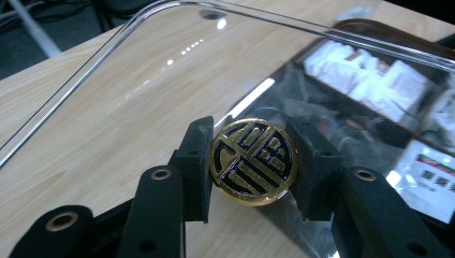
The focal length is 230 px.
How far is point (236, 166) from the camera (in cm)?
9.3
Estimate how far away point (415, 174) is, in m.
0.18
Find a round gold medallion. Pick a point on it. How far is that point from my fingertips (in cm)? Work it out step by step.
Where the fingertips would meet: at (247, 144), depth: about 11.4 cm
Round gold medallion: at (253, 153), depth: about 9.5 cm
Forward = object depth - fingertip depth = 9.5 - 11.4 = -1.9 cm
Right of the fingertips: about 0.1 cm
Down from the fingertips: about 0.2 cm
Distance = sqrt(forward^2 + right^2 + down^2) = sqrt((-1.9)^2 + 0.1^2 + 0.2^2) = 1.9 cm
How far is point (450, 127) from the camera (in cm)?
20.7
